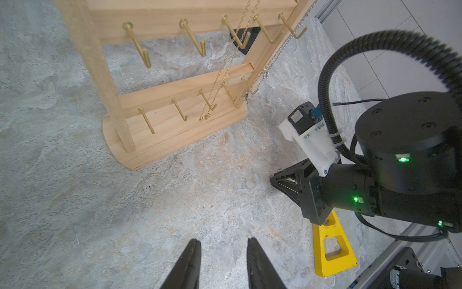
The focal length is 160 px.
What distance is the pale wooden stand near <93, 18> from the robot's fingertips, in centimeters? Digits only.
13.6
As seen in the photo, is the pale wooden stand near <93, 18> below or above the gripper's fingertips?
above
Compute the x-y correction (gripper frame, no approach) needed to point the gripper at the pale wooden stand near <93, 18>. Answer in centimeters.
left: 7.0, up: 10.8
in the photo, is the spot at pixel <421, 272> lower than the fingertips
yes
